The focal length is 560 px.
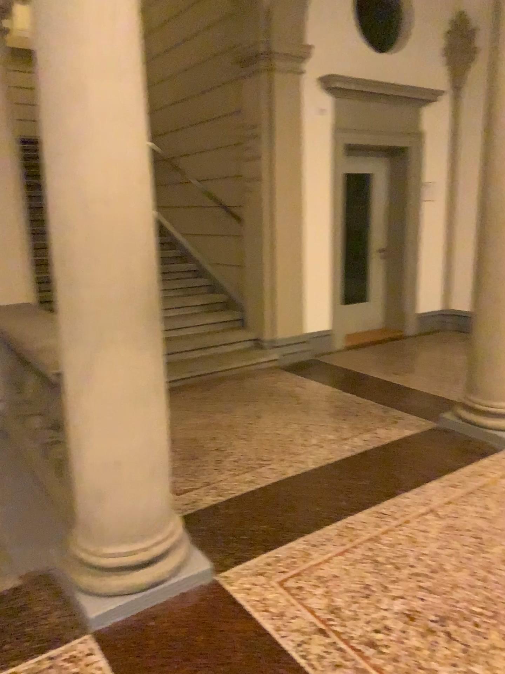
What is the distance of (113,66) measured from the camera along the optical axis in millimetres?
1880

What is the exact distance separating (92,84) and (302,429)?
106 inches

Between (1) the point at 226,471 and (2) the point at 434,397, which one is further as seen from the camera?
(2) the point at 434,397

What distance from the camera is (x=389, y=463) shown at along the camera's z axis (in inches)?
131

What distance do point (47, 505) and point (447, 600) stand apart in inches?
77.2

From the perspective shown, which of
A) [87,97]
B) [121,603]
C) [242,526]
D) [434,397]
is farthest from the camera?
[434,397]

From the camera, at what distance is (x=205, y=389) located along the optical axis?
4.81m

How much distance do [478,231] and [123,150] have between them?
2515 millimetres

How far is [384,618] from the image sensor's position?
81.2 inches

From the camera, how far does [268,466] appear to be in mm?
3350

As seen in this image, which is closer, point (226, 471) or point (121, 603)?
point (121, 603)

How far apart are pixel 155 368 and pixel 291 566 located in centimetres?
103

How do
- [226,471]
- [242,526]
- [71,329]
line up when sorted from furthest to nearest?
1. [226,471]
2. [242,526]
3. [71,329]

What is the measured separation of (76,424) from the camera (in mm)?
2064

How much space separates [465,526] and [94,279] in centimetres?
203

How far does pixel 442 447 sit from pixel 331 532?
1240mm

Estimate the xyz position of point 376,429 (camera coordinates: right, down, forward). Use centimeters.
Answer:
(86, 69, 387)

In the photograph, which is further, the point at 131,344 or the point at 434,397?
the point at 434,397

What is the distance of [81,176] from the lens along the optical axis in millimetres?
1885

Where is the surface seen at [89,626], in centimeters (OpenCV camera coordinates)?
(-60, 110, 208)

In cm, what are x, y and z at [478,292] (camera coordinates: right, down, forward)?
(148, -24, 364)

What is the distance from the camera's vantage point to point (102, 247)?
6.42ft

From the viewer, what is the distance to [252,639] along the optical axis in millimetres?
1979
